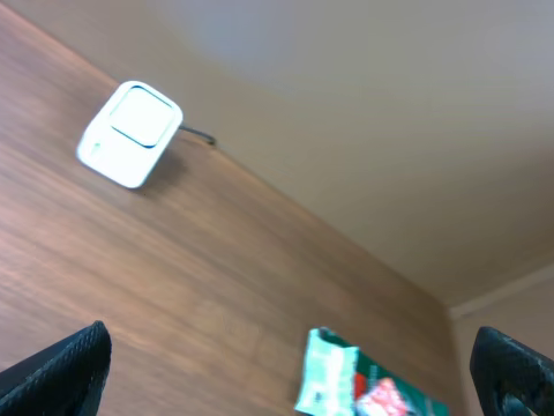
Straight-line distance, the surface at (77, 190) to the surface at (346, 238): 51.2 cm.
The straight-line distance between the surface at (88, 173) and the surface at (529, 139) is 66.3 cm.
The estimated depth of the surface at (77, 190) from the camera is 49.1 cm.
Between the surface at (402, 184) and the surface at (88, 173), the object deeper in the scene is the surface at (402, 184).
